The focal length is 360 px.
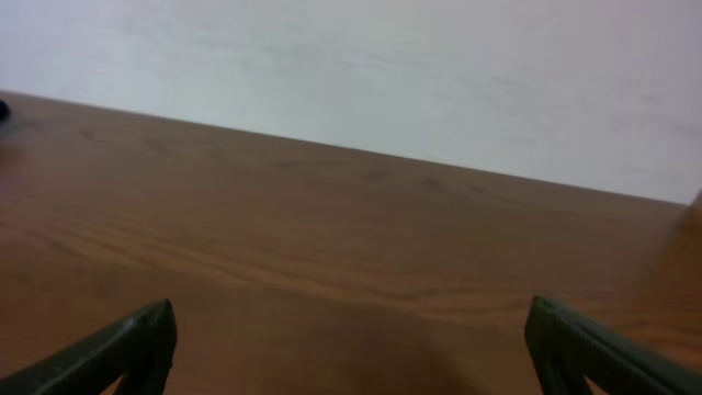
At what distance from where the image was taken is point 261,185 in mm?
472

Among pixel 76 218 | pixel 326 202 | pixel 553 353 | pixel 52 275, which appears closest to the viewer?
pixel 553 353

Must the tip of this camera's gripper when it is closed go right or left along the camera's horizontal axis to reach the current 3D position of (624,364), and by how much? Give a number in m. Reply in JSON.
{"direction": "right", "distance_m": 0.050}

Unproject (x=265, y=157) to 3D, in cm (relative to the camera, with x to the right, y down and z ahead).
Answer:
(-12.5, -5.9, 54.6)

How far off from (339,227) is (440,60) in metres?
0.30

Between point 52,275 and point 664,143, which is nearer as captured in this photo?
point 52,275

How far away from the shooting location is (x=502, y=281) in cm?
37.7

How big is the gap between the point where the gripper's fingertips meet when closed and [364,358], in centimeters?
20.4

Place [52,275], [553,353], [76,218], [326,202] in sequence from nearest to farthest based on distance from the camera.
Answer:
[553,353] → [52,275] → [76,218] → [326,202]

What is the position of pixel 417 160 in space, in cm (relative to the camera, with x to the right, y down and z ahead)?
(11.9, -6.1, 61.2)

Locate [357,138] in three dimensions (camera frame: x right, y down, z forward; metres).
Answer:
(0.015, -0.096, 0.600)

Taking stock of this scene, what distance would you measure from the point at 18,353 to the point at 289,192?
0.29 meters

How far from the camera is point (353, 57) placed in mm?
536

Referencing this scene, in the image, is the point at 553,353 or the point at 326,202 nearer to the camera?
the point at 553,353

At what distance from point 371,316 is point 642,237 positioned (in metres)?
0.44

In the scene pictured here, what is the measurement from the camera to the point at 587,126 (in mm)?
544

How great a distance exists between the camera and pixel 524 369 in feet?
0.94

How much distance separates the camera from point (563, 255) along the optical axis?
434mm

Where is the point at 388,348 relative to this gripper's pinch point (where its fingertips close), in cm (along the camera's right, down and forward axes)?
(3.3, 8.9, 19.3)

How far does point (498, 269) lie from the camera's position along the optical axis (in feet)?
1.29

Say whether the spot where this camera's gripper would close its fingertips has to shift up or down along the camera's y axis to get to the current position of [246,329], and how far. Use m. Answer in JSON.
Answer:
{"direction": "down", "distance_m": 0.072}

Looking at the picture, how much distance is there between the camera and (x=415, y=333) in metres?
0.30

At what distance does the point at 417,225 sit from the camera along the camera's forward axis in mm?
444

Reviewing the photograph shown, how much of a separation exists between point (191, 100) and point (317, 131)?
0.22m

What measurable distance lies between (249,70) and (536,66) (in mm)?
433

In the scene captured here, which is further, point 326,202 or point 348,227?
point 326,202

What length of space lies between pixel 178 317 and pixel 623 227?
0.58 m
